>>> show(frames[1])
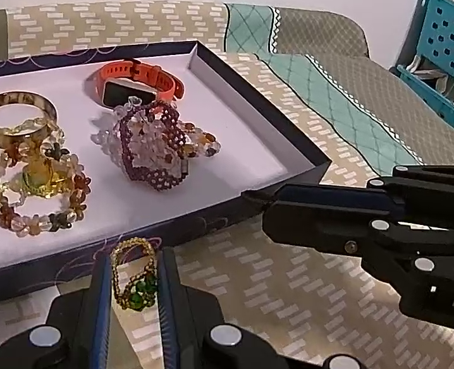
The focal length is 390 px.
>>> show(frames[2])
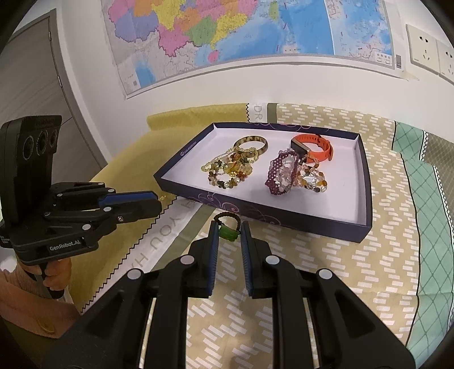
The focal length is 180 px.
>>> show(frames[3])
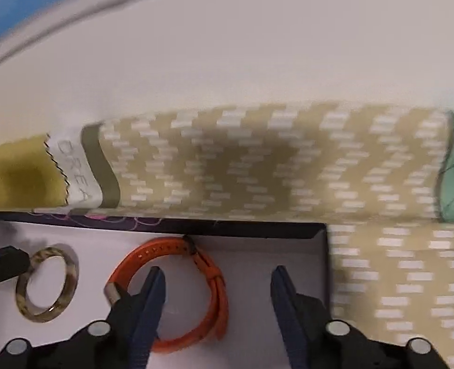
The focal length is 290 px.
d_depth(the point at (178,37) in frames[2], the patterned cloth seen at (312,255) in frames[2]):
19.1 cm
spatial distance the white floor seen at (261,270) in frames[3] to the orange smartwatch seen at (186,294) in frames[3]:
4.8 cm
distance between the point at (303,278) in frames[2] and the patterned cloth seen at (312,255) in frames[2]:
9.4 cm
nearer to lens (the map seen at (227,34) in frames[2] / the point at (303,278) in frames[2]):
the point at (303,278) in frames[2]
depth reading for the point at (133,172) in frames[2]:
35.6 cm
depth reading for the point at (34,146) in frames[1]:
22.2 cm
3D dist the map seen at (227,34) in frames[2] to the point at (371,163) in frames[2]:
39.3 cm
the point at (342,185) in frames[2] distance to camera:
19.7 cm
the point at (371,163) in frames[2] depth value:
21.0 cm
